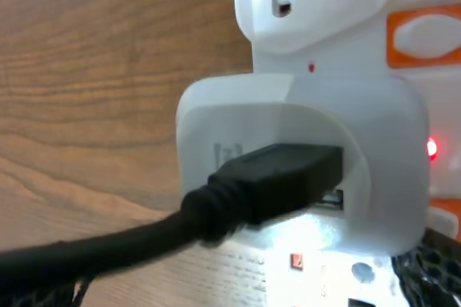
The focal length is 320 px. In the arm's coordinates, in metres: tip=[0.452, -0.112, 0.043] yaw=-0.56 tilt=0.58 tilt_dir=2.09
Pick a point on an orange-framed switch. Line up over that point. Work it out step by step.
Orange-framed switch: at (429, 38)
Spot straight below the gripper: (288, 201)
Error right in the image ≈ 0.047 m
Error up in the image ≈ 0.064 m
Image right, in the arm's axes = (cos(yaw), sin(yaw)) = (cos(-0.56), sin(-0.56)) = (0.847, -0.531)
Image up, in the arm's axes = (-sin(yaw), cos(yaw)) = (0.531, 0.847)
Move = error right × image right + error up × image up = 0.047 × (0.847, -0.531) + 0.064 × (0.531, 0.847) = (0.074, 0.029) m
Target = tip + move = (0.452, -0.112) + (0.074, 0.029) = (0.526, -0.083) m
Distance to move = √(0.074² + 0.029²) = 0.079 m
Lined up before moving (within 0.02 m)? 0.079 ≥ 0.02, so no
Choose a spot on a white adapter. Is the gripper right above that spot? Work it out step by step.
White adapter: at (306, 123)
Spot straight below the gripper: (288, 201)
Error right in the image ≈ 0.025 m
Error up in the image ≈ 0.043 m
Image right, in the arm's axes = (cos(yaw), sin(yaw)) = (cos(-0.56), sin(-0.56)) = (0.847, -0.531)
Image up, in the arm's axes = (-sin(yaw), cos(yaw)) = (0.531, 0.847)
Move = error right × image right + error up × image up = 0.025 × (0.847, -0.531) + 0.043 × (0.531, 0.847) = (0.044, 0.023) m
Target = tip + move = (0.452, -0.112) + (0.044, 0.023) = (0.496, -0.089) m
Distance to move = √(0.044² + 0.023²) = 0.050 m
Lined up (within 0.02 m)? 0.050 ≥ 0.02, so no
